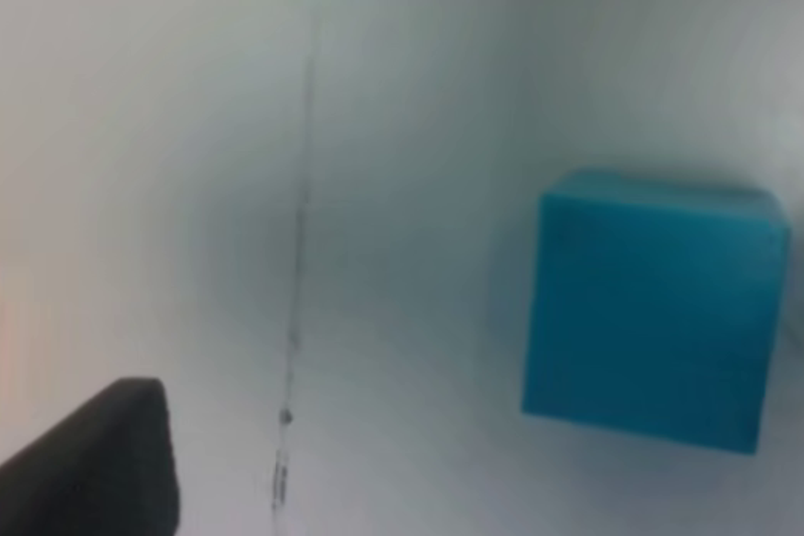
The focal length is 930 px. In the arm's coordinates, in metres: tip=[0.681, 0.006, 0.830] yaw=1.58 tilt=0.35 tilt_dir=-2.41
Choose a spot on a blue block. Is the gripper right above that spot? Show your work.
Blue block: pixel (663, 278)
Where the gripper would land: (557, 319)
Gap right in the picture ≈ 0.018 m
Gap up in the picture ≈ 0.008 m
Picture right, in the arm's axes = (cos(yaw), sin(yaw)) = (cos(1.58), sin(1.58)) = (-0.009, 1.000)
Picture up, in the arm's axes = (-sin(yaw), cos(yaw)) = (-1.000, -0.009)
Move = gap right × picture right + gap up × picture up = 0.018 × (-0.009, 1.000) + 0.008 × (-1.000, -0.009) = (-0.008, 0.018) m
Goal = tip + move = (0.681, 0.006) + (-0.008, 0.018) = (0.673, 0.024) m
Length of the move = √((-0.008)² + 0.018²) = 0.01970 m
Lined up (within 0.02 m)? 0.01970 < 0.02, so yes
